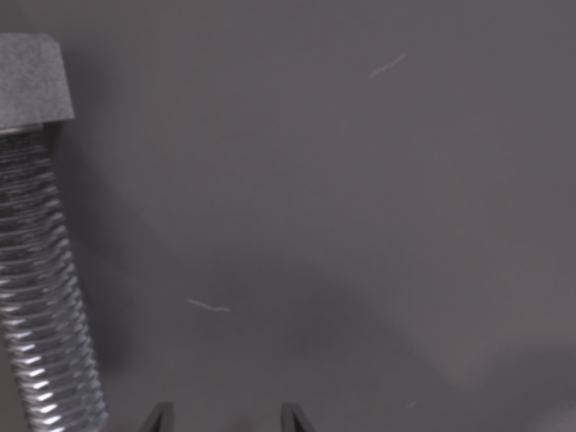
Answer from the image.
Is the bolt @ 14,210 positioned to the left or right of the gripper in this frame?

left

How far in the gripper's pointing direction does the bolt @ 14,210 lie beyond the fingertips, in mm? Just the number.

13

Based on this wrist cam shot, is pixel 150,342 left of where the TCP is now? Return a boolean.

True

Camera view: pixel 292,325 left or right of the gripper?

right

How much farther forward along the approach axis is pixel 150,342 than the fingertips, in mm? Just the number.

20

Along the approach axis only, how far from the fingertips to pixel 292,325, in mm? Just the number.

18

